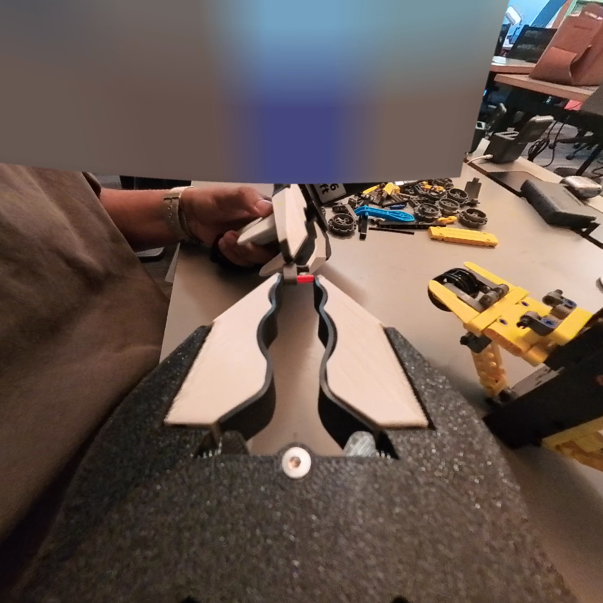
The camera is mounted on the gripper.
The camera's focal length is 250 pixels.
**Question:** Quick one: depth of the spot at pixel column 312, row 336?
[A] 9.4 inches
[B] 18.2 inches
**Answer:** A

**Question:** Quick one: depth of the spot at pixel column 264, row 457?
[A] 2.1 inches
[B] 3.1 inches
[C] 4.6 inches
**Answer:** A

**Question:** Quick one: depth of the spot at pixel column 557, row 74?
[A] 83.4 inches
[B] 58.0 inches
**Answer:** B

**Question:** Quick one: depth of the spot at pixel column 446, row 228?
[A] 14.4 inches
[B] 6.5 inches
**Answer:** A

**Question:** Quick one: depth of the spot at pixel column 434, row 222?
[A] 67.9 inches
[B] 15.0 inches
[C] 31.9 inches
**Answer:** B

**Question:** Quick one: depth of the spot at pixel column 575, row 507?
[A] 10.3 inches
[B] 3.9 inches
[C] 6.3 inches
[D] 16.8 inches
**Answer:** C

